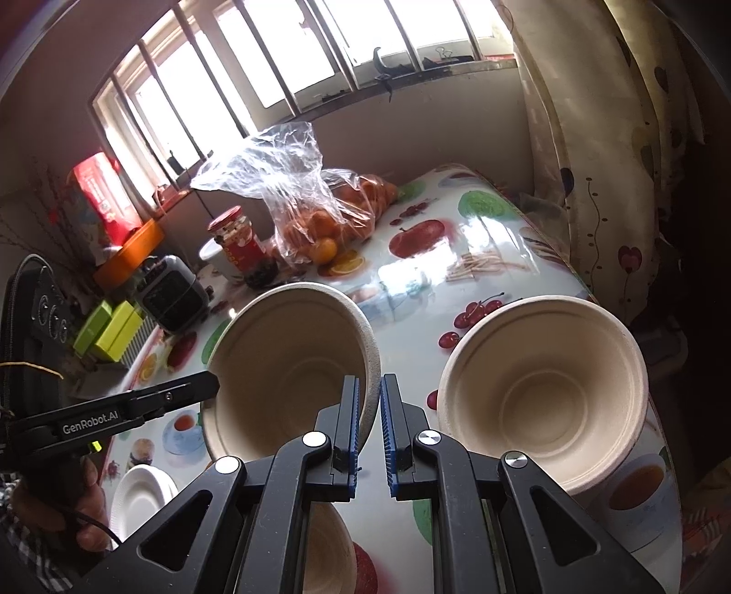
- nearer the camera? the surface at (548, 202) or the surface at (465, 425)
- the surface at (465, 425)
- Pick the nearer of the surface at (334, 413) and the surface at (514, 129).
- the surface at (334, 413)
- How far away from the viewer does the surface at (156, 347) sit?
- 480 millimeters
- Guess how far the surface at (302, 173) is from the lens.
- 418 millimeters
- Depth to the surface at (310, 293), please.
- 171 millimeters
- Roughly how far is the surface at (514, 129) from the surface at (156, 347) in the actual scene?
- 906 millimeters
